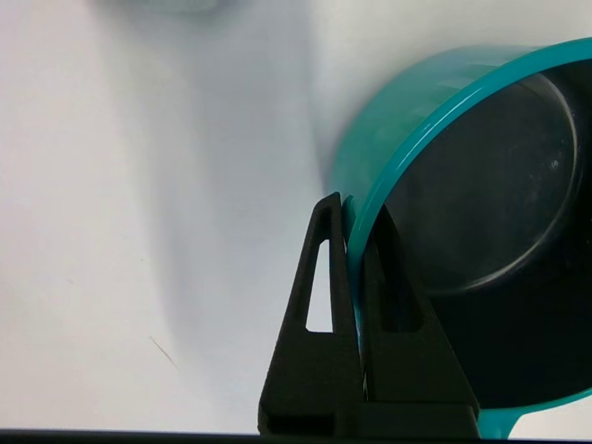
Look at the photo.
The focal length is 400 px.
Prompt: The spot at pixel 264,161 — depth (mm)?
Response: The camera is 177 mm from the spot at pixel 264,161.

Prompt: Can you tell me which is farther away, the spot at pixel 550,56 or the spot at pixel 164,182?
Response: My answer is the spot at pixel 164,182.

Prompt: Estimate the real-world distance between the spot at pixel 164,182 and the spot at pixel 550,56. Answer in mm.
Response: roughly 147 mm

